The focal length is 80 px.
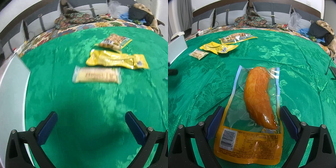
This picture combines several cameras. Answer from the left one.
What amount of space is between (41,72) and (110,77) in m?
0.213

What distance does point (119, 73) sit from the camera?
170 mm

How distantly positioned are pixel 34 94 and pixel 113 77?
0.688 ft

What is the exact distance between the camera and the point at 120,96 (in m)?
0.149

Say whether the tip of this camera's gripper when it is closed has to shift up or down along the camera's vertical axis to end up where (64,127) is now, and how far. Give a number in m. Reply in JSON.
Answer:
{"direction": "down", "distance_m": 0.041}

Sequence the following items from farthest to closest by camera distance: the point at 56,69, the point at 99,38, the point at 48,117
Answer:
the point at 99,38, the point at 56,69, the point at 48,117

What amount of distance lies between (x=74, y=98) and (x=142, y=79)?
170 millimetres

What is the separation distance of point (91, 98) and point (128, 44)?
25.0 centimetres

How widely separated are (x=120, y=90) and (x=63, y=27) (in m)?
0.883

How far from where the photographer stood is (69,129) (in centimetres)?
13.3

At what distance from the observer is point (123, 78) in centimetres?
17.0

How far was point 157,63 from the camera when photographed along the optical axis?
0.580 feet

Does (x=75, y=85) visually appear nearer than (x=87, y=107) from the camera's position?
No

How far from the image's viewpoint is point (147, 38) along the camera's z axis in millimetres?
270

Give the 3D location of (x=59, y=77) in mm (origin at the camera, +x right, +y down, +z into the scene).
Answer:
(-67, -17, 206)

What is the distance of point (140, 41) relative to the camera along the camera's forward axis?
0.822 feet

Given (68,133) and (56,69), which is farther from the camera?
(56,69)

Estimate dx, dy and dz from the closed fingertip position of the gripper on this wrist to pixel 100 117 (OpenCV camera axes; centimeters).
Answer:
(1.8, 1.7, 0.9)

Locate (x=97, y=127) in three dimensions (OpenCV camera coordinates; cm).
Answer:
(2.2, 7.8, 12.7)

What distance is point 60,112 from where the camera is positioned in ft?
0.505

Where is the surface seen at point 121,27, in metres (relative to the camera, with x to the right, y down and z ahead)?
(0.214, -0.347, 0.354)

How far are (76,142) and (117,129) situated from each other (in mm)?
80

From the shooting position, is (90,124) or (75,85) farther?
(75,85)

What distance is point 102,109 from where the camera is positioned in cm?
14.3

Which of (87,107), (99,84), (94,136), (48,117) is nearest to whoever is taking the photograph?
(48,117)

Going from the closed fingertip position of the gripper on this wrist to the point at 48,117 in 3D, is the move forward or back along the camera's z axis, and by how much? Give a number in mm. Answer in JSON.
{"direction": "back", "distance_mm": 38}

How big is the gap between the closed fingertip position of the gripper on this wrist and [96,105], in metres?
0.026
